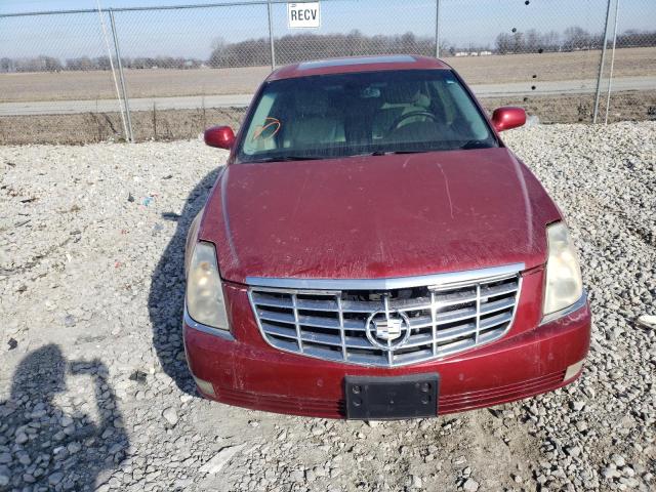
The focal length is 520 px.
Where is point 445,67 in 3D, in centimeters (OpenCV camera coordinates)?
(87, -133, 389)

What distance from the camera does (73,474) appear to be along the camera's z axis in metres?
2.41

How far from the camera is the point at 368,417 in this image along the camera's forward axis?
217 cm

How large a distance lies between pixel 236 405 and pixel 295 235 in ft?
2.63

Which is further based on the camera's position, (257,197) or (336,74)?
(336,74)

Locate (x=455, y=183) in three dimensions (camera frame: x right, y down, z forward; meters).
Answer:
(0.66, -0.32, 2.71)

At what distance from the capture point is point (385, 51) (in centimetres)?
1227

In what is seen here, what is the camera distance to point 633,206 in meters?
5.31

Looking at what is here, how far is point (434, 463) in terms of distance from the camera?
240 cm

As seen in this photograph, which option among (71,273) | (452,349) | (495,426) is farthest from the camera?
(71,273)

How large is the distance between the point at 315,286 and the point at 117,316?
231cm

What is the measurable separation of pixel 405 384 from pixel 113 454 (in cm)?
148

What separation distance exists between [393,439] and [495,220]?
116 cm

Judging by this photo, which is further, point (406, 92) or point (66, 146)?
point (66, 146)

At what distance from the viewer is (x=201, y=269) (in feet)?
7.75

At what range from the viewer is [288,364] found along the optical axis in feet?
7.04

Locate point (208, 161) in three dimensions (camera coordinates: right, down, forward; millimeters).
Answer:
(-1842, -1304, 8094)

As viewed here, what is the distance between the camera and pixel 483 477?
2305mm

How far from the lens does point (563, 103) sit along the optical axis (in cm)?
1280

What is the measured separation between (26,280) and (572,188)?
562cm

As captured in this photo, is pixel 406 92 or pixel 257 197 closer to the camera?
pixel 257 197

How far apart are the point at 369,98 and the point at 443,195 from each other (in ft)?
4.09

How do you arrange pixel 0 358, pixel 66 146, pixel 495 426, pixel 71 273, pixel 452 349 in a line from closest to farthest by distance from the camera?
pixel 452 349 → pixel 495 426 → pixel 0 358 → pixel 71 273 → pixel 66 146
